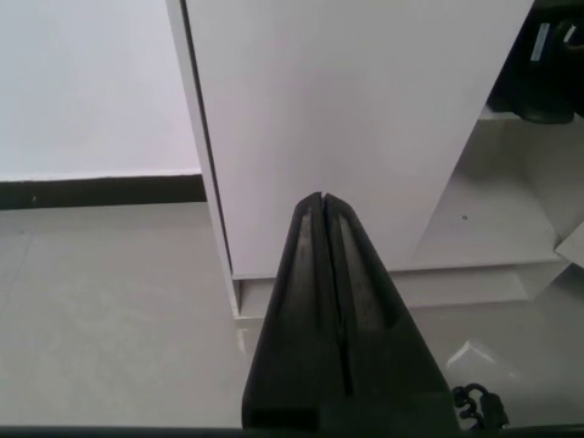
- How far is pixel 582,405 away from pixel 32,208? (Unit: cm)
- 82.2 cm.
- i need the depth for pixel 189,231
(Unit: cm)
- 61.6 cm.
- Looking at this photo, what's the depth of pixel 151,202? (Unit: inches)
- 25.1 in.
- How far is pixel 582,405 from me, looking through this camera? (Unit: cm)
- 48.2 cm.
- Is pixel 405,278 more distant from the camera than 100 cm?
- No.
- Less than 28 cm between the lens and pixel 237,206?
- No.
